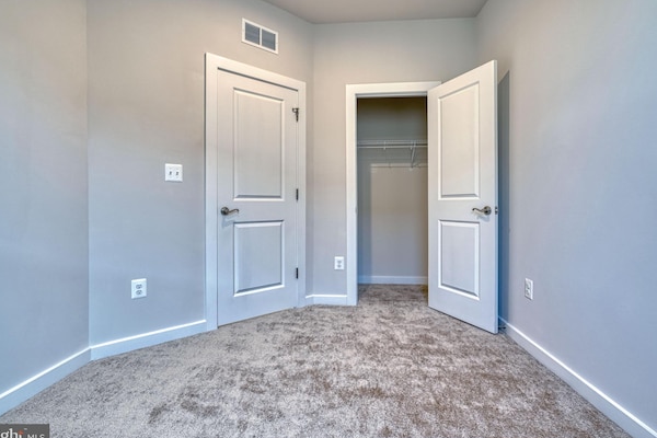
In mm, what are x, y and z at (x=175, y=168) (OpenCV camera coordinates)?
(-1034, -345, 2015)

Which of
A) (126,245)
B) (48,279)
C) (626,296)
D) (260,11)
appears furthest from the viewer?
(260,11)

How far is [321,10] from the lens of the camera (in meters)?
2.55

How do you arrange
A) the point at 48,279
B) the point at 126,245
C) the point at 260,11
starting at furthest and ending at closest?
the point at 260,11 > the point at 126,245 > the point at 48,279

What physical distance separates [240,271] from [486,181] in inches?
76.9

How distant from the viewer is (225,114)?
2234 millimetres

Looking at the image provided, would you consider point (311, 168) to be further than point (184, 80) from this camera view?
Yes

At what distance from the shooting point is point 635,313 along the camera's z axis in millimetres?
1206

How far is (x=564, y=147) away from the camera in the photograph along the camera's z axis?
1589 mm

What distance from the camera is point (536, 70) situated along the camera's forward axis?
1.84 meters

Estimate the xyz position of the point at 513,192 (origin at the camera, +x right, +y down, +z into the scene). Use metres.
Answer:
(1.27, -0.19, 2.10)

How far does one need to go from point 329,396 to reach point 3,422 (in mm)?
1352

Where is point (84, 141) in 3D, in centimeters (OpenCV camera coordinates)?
(-139, -44, 169)

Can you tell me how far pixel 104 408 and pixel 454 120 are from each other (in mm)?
2801

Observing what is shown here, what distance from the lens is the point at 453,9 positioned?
255 centimetres

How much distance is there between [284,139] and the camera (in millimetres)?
2571

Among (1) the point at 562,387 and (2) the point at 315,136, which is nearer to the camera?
(1) the point at 562,387

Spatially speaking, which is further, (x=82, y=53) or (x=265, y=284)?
(x=265, y=284)

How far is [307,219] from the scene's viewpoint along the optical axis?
275cm

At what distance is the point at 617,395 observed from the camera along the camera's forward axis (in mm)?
1290

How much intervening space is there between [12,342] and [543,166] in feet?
9.27

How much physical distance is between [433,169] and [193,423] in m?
2.40

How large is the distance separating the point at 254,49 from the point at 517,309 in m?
2.73
